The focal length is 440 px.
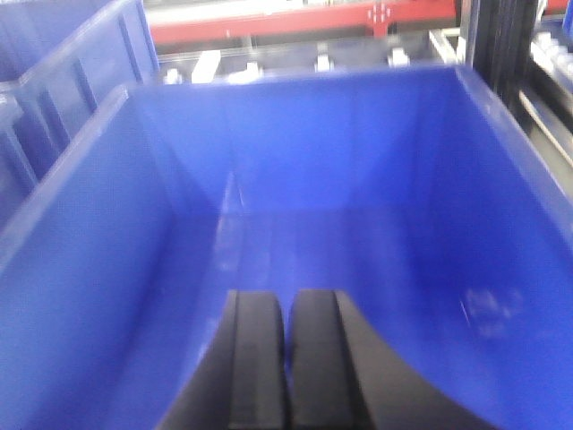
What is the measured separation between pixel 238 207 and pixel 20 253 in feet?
0.893

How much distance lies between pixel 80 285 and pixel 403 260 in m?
0.297

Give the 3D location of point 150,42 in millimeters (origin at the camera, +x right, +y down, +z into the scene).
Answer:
(-267, -310, 884)

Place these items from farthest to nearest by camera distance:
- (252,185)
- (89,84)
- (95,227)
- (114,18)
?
(114,18) → (89,84) → (252,185) → (95,227)

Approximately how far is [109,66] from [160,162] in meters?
0.307

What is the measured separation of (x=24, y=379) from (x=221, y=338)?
0.811 feet

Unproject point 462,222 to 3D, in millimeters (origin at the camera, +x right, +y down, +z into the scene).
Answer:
(160, 21, 406)

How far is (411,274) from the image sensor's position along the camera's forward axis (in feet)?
1.435

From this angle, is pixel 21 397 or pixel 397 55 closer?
pixel 21 397

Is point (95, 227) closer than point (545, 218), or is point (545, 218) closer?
point (545, 218)

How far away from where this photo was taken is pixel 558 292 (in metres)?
0.252

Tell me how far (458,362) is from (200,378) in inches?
13.22

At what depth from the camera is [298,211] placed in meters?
0.525

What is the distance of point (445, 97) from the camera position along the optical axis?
43.7 cm

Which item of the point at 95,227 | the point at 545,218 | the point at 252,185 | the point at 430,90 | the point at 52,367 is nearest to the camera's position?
the point at 545,218

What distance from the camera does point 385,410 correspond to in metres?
0.070

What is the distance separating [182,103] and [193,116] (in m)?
0.018

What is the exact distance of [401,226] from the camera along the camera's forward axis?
48.9cm

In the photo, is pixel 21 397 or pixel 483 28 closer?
pixel 21 397

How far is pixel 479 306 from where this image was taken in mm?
374

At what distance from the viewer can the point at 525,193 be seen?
28.5 cm

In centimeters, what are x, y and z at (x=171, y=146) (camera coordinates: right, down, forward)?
(-12.5, -5.8, 48.5)

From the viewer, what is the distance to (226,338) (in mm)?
93
